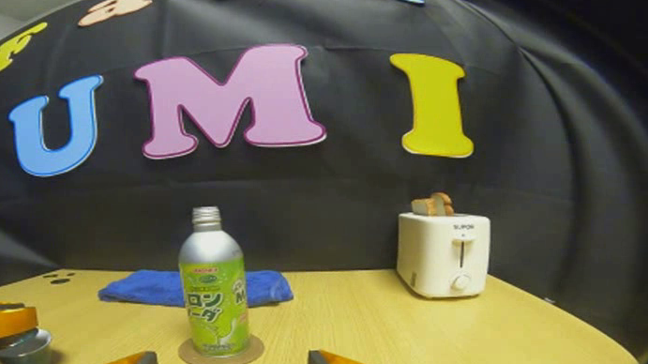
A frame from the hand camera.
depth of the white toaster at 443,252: 45.4 centimetres.
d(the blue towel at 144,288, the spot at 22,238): 43.1 centimetres.
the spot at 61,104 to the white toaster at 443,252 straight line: 86.4 centimetres.
